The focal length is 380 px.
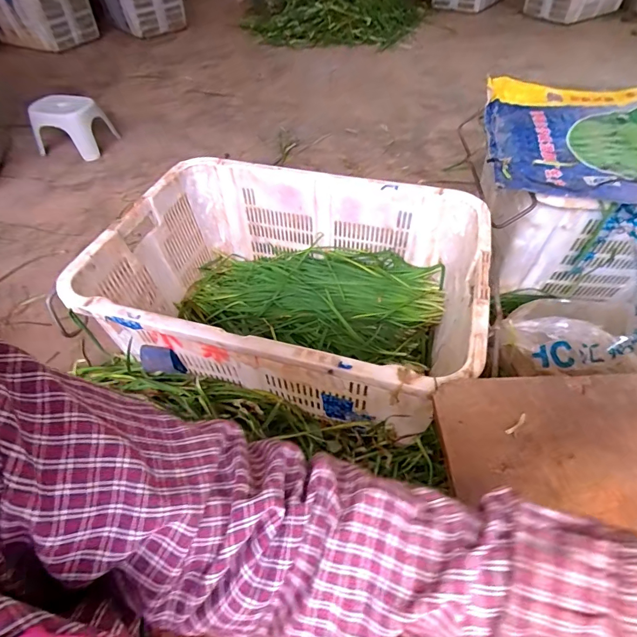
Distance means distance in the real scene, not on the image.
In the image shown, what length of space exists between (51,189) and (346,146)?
3.804 feet

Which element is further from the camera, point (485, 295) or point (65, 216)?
point (65, 216)

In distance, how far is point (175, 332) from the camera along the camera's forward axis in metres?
0.558

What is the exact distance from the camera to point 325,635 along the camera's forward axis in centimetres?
22.4

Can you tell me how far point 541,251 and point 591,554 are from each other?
82.6cm

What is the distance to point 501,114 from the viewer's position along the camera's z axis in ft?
3.170

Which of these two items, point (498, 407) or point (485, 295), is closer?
point (498, 407)

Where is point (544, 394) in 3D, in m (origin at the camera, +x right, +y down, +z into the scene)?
(0.267, 0.090, 0.453)

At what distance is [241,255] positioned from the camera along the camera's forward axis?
3.346 feet

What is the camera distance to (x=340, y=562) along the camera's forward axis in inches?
8.89

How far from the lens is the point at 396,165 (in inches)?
61.07

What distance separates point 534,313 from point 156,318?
69.7 cm

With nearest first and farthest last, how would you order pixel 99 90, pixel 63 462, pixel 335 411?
pixel 63 462
pixel 335 411
pixel 99 90

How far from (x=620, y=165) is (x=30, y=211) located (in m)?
1.672

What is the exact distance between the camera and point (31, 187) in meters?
1.394

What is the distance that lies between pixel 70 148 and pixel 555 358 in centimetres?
184.2

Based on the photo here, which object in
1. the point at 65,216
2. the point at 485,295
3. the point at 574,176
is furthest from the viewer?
the point at 65,216

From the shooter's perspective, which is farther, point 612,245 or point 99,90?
point 99,90

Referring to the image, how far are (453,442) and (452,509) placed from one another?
20.8cm

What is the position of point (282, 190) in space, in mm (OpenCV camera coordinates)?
(-80, -285, 855)

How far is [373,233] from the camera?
88.1 centimetres

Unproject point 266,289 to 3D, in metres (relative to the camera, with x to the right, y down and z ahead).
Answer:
(-0.120, -0.068, 0.891)

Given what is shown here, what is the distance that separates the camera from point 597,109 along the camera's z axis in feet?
3.101
